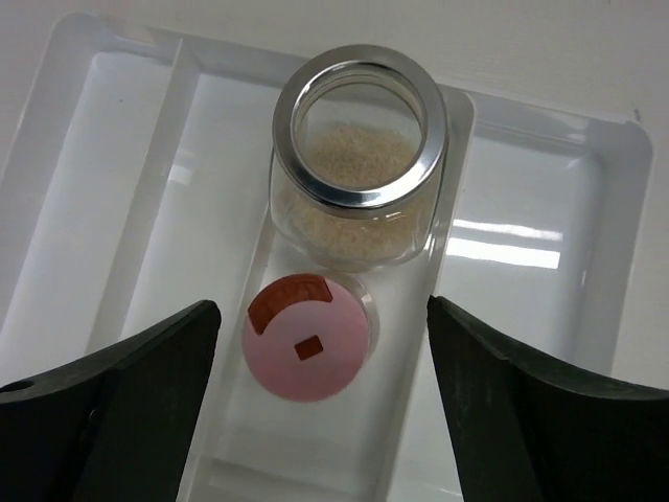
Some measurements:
Query: Which lies at a shorter distance from the camera: point <442, 348> or point <468, 149>?
Result: point <442, 348>
Query: Point <35, 83> is further than the pink-topped jar at <308, 338> by how much, in m? Digits only.
Result: 0.105
